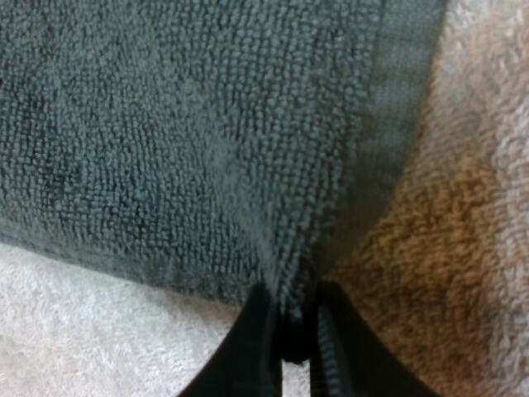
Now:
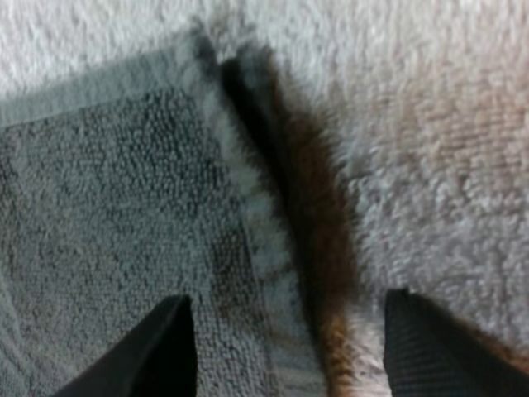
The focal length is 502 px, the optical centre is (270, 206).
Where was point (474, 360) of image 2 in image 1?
on the gripper
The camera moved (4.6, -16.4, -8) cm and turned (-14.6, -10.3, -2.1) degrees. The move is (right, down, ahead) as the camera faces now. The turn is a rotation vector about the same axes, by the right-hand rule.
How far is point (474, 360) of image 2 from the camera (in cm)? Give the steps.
In image 1: it moves with the camera, so can't triangulate
Depth ≈ 8.6 cm
